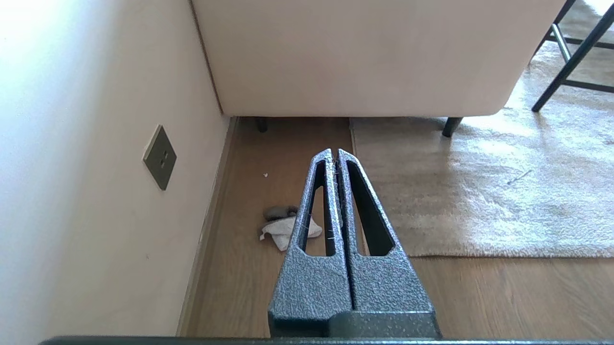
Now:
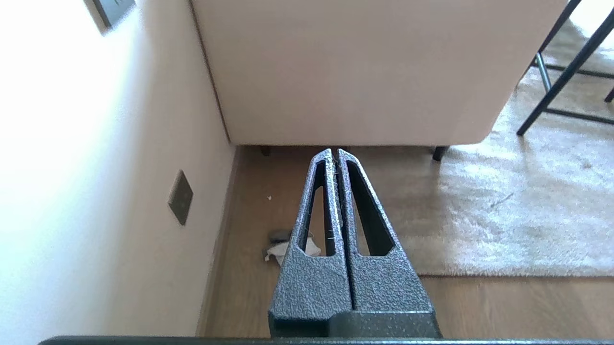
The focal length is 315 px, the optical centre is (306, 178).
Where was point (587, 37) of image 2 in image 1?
[600, 15]
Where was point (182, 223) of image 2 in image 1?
[162, 187]
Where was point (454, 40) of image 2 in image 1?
out of view
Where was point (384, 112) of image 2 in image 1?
[392, 75]
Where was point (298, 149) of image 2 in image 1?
[296, 126]
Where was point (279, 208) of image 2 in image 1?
[276, 185]
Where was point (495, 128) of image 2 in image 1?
[508, 104]
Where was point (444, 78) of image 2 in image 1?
[460, 34]
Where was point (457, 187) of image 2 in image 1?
[470, 164]
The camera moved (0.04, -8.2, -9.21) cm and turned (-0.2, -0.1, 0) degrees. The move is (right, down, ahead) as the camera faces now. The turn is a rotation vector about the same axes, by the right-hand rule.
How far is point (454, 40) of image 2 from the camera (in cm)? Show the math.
Same point in image 1: out of view, so can't triangulate
Depth by eye ≈ 75.4 cm
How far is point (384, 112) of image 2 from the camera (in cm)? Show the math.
Same point in image 1: (392, 75)
Lens distortion: small
Corrected for the turn = (392, 75) rotated by (0.2, 0.1, 0) degrees = (393, 74)
Disparity in y = 74 − 112 = -38 px
Pixels from centre = 74 − 178 = -104 px
Depth = (focal length × move down − pixels from centre × move ahead) / disparity = (315 × (-8.2) − (-104) × (-9.21)) / (-38) = (-2583 − 957.84) / (-38) = -3540.84 / (-38) = 93.2 cm
